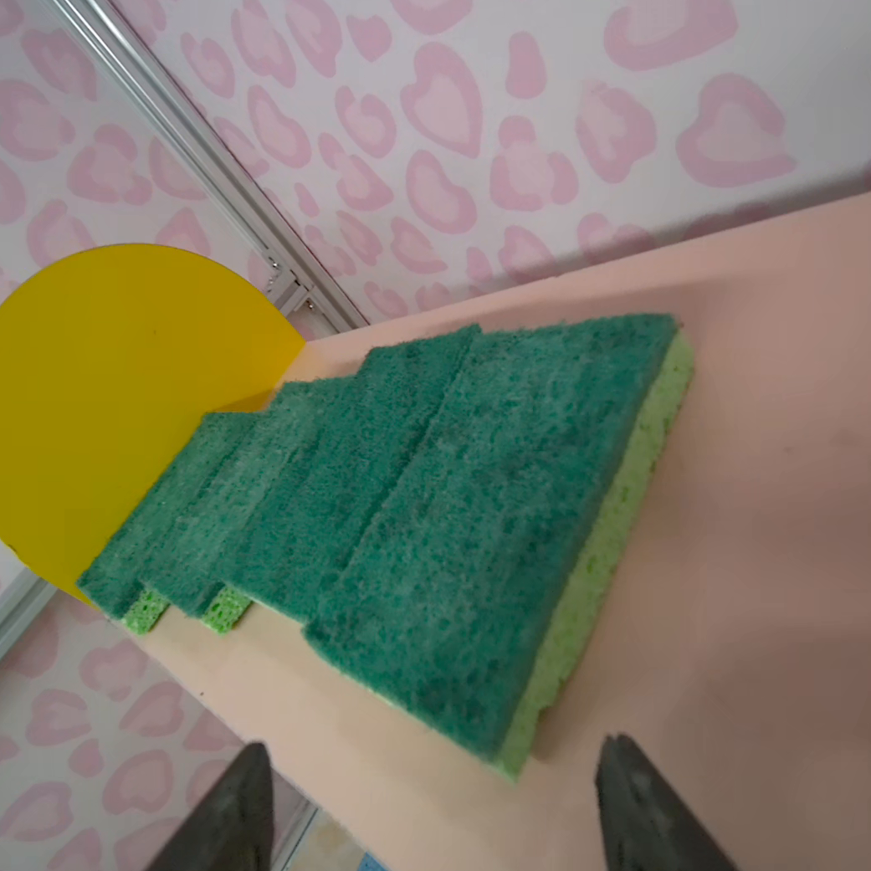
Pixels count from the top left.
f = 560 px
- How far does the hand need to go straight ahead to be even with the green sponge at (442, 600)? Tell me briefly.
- Approximately 4.4 centimetres.
